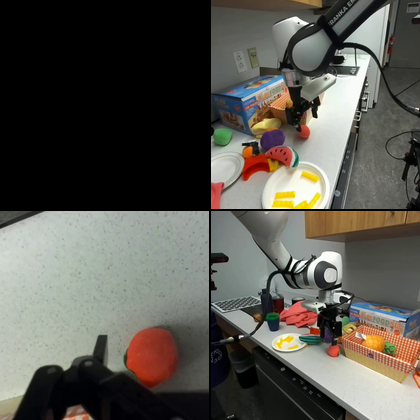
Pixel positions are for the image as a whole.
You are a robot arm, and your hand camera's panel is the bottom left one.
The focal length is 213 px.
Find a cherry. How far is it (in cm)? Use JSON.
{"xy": [151, 356], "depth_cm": 20.0}
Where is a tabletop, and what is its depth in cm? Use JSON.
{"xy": [51, 292], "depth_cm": 23.9}
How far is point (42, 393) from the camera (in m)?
0.092
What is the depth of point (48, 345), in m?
0.257
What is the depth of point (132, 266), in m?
0.223
